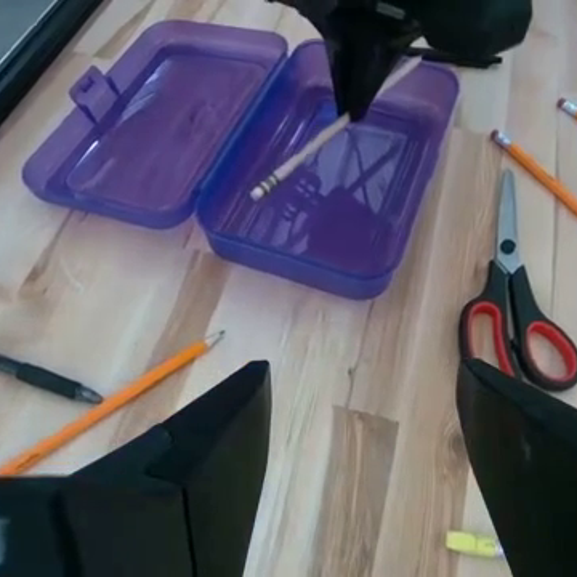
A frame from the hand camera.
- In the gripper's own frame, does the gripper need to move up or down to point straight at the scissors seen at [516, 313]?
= down
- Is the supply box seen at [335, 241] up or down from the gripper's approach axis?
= down
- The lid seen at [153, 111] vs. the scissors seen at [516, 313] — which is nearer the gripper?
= scissors
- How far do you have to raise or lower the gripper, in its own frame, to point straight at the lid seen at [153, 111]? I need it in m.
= 0.051 up
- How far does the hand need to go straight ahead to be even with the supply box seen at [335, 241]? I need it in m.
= 0.266
